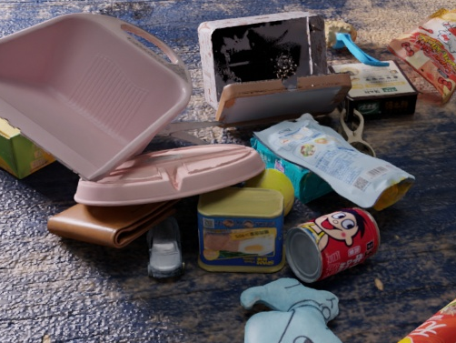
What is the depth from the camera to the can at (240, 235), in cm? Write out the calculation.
Opposite edges: (197, 229), (283, 229)
Real size across the line of sight ≈ 9.8 cm
Size in pixels = 283 - 197 = 86 px
Focal length ≈ 830 px
Distance from the camera = focal length · real size / size in pixels = 830 · 9.8 / 86 = 94.6 cm
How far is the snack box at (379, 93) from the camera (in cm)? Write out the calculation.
Opposite edges: (332, 66), (414, 111)
Real size across the line of sight ≈ 14.1 cm
Size in pixels = √((414 - 332)² + (111 - 66)²) = 94 px
Distance from the camera = focal length · real size / size in pixels = 830 · 14.1 / 94 = 124.5 cm
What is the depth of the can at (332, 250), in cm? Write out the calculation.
Opposite edges: (287, 262), (377, 225)
Real size across the line of sight ≈ 11.2 cm
Size in pixels = √((377 - 287)² + (262 - 225)²) = 97 px
Distance from the camera = focal length · real size / size in pixels = 830 · 11.2 / 97 = 95.8 cm
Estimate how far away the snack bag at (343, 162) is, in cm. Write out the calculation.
Opposite edges: (273, 125), (399, 200)
Real size across the line of sight ≈ 18.2 cm
Size in pixels = √((399 - 273)² + (200 - 125)²) = 147 px
Distance from the camera = focal length · real size / size in pixels = 830 · 18.2 / 147 = 102.8 cm
